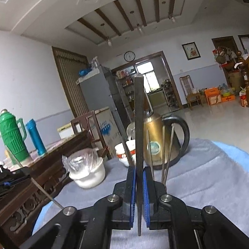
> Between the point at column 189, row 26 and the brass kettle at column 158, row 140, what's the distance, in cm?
501.6 cm
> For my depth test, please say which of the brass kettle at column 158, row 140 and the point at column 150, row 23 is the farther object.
the point at column 150, row 23
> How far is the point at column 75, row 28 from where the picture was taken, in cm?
242.2 cm
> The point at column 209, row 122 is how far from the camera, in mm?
2408 mm
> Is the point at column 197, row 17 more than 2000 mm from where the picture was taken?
yep
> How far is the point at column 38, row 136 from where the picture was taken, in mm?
787 mm
